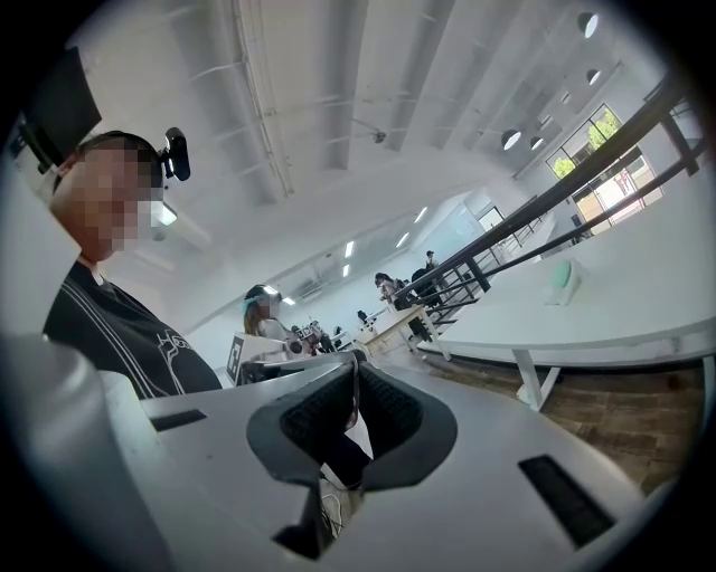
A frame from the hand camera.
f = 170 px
Operator: quick check: point (387, 173) or point (489, 246) closer to cam?
Robot: Point (489, 246).
Operator: Of point (300, 164) and point (291, 348), which lies nearer to the camera?
Robot: Point (291, 348).
Operator: Where along the depth axis is point (227, 160), counting from the camera, in m?
Robot: 1.64 m.
